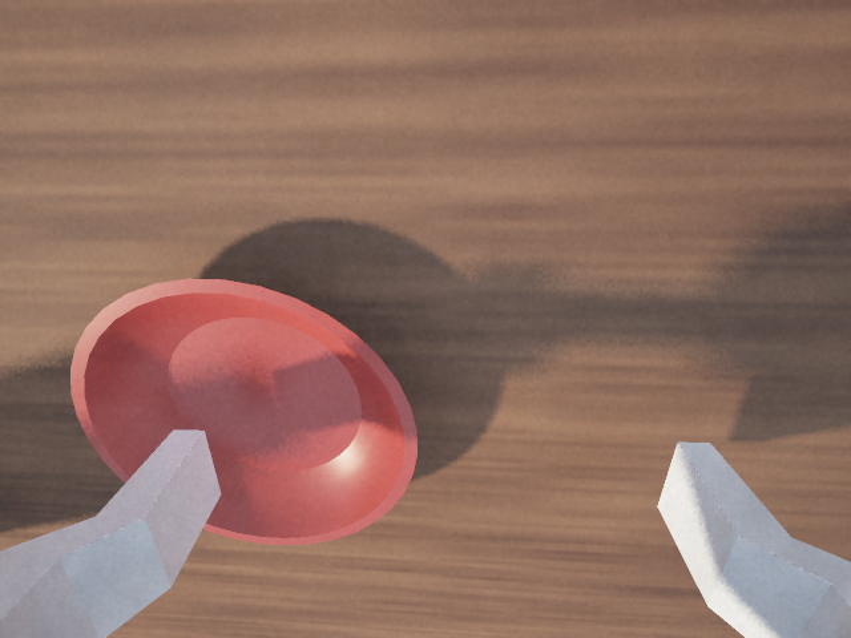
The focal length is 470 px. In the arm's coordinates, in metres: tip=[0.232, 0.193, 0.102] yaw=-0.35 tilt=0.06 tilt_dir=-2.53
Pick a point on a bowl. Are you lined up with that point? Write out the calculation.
Bowl: pixel (253, 404)
Spot straight below the gripper: (440, 417)
Gap right in the picture ≈ -0.048 m
Gap up in the picture ≈ 0.004 m
Picture right, in the arm's axes = (cos(yaw), sin(yaw)) = (cos(-0.35), sin(-0.35)) = (0.939, -0.343)
Picture up, in the arm's axes = (-sin(yaw), cos(yaw)) = (0.343, 0.939)
Move = gap right * picture right + gap up * picture up = -0.048 * (0.939, -0.343) + 0.004 * (0.343, 0.939) = (-0.044, 0.020) m
New position = tip + move = (0.232, 0.193) + (-0.044, 0.020) = (0.188, 0.213) m
Length of the move = sqrt((-0.044)^2 + 0.020^2) = 0.048 m
Lined up (within 0.02 m)? 0.048 >= 0.02, so no
